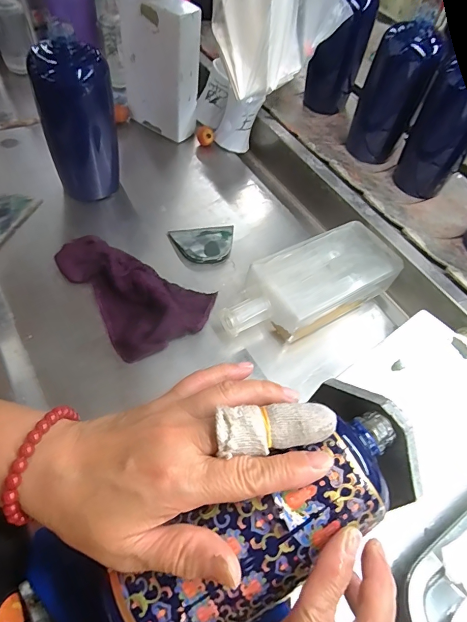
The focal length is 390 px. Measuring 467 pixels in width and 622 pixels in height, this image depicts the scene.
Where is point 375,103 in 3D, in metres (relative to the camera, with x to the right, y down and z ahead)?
(0.205, -0.301, 0.561)

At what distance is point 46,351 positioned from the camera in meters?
0.388

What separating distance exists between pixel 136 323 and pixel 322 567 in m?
0.276

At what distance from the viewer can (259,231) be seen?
0.532m

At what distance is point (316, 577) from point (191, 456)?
84 mm

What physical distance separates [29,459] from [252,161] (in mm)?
562

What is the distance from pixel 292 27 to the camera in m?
0.429

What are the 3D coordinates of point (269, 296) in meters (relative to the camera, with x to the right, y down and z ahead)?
(0.039, -0.016, 0.416)

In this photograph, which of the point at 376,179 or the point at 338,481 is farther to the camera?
the point at 376,179

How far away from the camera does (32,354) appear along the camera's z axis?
383 mm

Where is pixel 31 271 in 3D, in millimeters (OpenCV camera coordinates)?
(-229, -45, 440)

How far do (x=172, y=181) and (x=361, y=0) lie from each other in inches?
14.37

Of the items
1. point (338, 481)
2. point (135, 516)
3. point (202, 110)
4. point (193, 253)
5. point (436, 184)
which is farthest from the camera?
point (202, 110)

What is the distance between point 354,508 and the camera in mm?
210

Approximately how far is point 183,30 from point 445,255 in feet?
1.430

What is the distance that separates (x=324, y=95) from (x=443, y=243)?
33.5cm

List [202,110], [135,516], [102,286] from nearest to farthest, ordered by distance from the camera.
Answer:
[135,516]
[102,286]
[202,110]

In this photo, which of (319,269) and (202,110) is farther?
(202,110)

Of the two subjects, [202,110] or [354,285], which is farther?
[202,110]

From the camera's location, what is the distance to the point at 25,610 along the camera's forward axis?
0.258m

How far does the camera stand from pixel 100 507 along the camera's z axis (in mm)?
189

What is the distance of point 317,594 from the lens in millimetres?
184

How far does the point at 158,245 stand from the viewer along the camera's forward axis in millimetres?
491
